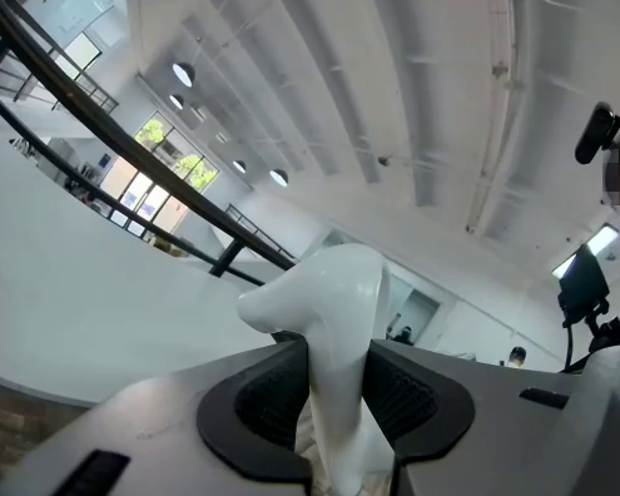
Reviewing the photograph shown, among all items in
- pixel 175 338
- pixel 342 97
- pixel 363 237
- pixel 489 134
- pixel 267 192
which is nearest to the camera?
pixel 175 338

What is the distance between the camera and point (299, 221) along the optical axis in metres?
7.230

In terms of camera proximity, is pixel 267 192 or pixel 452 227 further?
pixel 267 192

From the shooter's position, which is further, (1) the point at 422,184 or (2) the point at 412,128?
(1) the point at 422,184

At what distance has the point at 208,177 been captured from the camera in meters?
8.280

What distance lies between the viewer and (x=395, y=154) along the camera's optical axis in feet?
14.025

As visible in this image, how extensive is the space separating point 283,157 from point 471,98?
21.764ft

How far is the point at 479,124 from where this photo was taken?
206.1 centimetres

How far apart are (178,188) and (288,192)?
7394mm

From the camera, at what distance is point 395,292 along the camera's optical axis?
6588 millimetres

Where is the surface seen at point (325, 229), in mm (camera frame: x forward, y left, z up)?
(6776, -535, 656)

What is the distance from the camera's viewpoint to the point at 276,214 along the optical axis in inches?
310.02

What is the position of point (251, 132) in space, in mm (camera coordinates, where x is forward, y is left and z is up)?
(7134, 2518, 4806)

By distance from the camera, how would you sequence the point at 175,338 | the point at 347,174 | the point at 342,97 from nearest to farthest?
the point at 175,338, the point at 342,97, the point at 347,174

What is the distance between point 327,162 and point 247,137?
12.855 feet

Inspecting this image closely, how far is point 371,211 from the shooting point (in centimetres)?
559.5

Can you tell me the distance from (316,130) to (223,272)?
5931 millimetres

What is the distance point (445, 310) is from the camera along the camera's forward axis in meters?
5.056

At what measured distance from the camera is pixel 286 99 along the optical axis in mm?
4818

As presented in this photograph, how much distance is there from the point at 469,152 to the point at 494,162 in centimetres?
67.8

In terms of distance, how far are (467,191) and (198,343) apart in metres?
4.973

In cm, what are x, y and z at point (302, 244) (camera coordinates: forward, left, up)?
(675.5, 27.0, 11.2)

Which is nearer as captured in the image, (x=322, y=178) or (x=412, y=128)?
(x=412, y=128)
